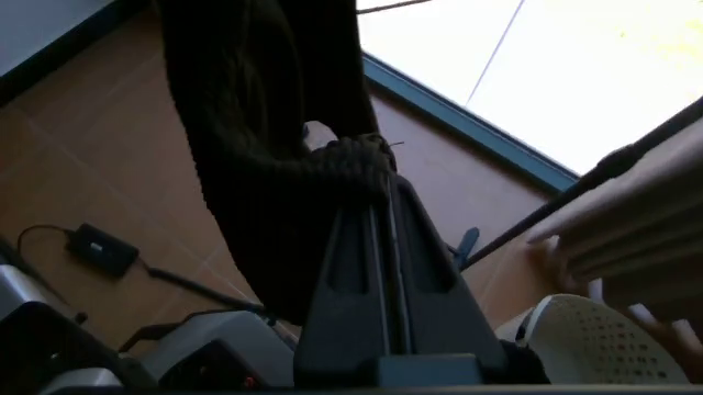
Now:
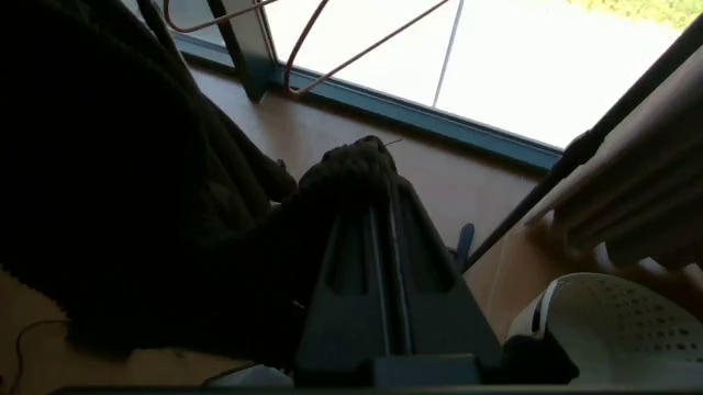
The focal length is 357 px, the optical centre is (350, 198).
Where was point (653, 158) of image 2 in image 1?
[675, 202]
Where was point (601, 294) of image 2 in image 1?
[589, 323]
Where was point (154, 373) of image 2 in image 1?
[141, 298]
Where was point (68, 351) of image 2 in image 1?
[65, 259]
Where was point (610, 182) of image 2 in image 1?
[625, 218]
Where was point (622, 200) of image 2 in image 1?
[632, 238]
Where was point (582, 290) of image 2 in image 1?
[571, 315]
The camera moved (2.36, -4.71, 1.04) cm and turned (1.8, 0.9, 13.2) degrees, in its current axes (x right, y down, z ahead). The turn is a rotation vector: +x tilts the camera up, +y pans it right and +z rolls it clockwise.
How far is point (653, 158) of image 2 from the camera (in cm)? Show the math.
In image 1: (675, 202)
Lens distortion: small
With the camera's turn undone = (675, 202) rotated by (-1.8, -0.9, -13.2) degrees = (658, 140)
Shift in y = 140 - 158 = -18 px
Pixels from centre = 140 - 198 = -58 px
Depth = (focal length * move down - pixels from centre * move ahead) / shift = (357 * (-4.71) - (-58) * 1.04) / (-18) = (-1681.47 - (-60.32)) / (-18) = -1621.15 / (-18) = 90.1 cm
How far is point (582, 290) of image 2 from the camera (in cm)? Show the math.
In image 1: (571, 315)
Lens distortion: small
With the camera's turn undone = (571, 315) rotated by (-1.8, -0.9, -13.2) degrees = (587, 273)
Shift in y = 273 - 290 = -17 px
Pixels from centre = 273 - 198 = 75 px
Depth = (focal length * move down - pixels from centre * move ahead) / shift = (357 * (-4.71) - 75 * 1.04) / (-17) = (-1681.47 - 78) / (-17) = -1759.47 / (-17) = 103.5 cm
